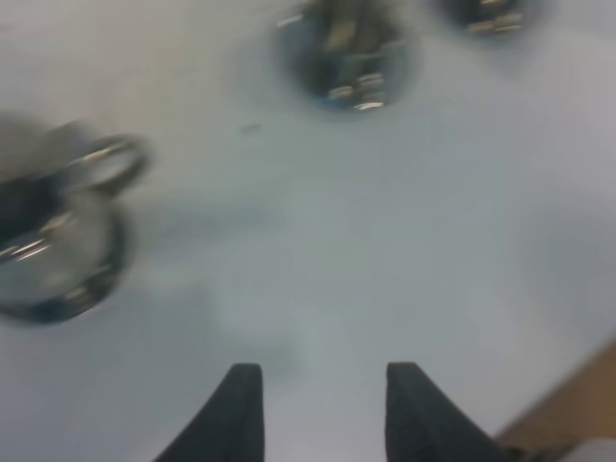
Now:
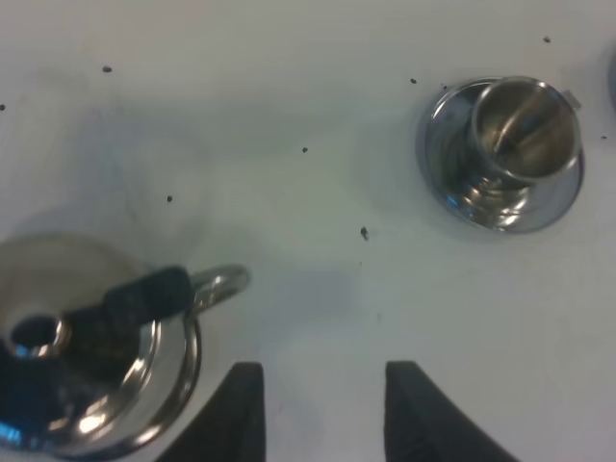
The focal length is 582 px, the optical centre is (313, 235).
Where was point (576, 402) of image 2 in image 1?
[448, 228]
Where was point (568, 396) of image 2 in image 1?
[441, 224]
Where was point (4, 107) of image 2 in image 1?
out of view
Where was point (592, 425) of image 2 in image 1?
[464, 244]
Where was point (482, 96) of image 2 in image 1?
out of view
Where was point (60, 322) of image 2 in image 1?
out of view
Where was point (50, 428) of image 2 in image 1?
out of view
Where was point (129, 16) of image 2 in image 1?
out of view
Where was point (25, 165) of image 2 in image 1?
out of view
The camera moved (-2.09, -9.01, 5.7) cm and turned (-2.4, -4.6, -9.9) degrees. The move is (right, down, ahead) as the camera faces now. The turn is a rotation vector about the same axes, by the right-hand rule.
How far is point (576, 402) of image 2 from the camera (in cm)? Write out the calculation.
Same point in image 1: (448, 228)
Lens distortion: small
Without the rotation = (448, 228) rotated by (2.4, 4.6, 9.9) degrees = (499, 231)
Parallax in y = 231 - 402 = -171 px
Pixels from centre = 231 - 235 = -4 px
Depth = (focal length * move down - pixels from centre * move ahead) / parallax = (582 * (-9.01) - (-4) * 5.7) / (-171) = (-5243.82 - (-22.8)) / (-171) = -5221.02 / (-171) = 30.5 cm
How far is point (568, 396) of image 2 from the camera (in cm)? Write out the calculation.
Same point in image 1: (441, 224)
Lens distortion: small
Without the rotation = (441, 224) rotated by (2.4, 4.6, 9.9) degrees = (493, 226)
Parallax in y = 226 - 396 = -170 px
Pixels from centre = 226 - 235 = -9 px
Depth = (focal length * move down - pixels from centre * move ahead) / parallax = (582 * (-9.01) - (-9) * 5.7) / (-170) = (-5243.82 - (-51.3)) / (-170) = -5192.52 / (-170) = 30.5 cm
